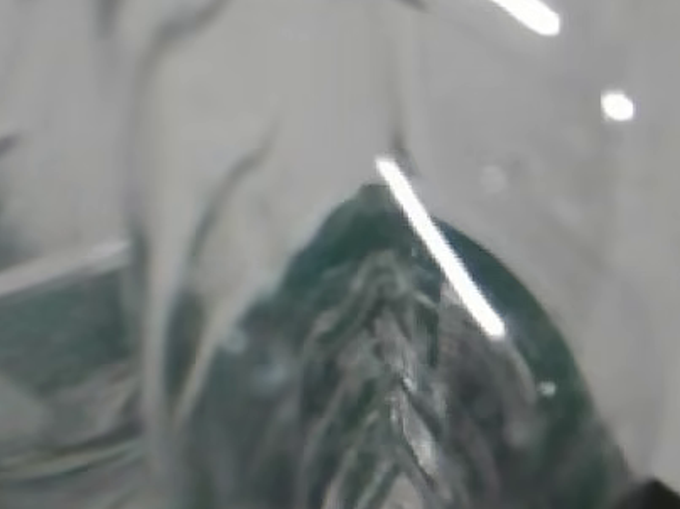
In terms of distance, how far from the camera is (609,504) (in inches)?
3.23

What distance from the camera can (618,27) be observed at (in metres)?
0.363

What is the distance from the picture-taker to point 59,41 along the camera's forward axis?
0.326 meters

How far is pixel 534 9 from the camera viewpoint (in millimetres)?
359

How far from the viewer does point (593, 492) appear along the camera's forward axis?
0.086 m

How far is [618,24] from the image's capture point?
1.189 ft

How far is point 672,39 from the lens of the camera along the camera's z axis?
36.5 cm

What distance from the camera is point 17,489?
3.33 inches

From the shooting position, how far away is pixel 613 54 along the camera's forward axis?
363 mm
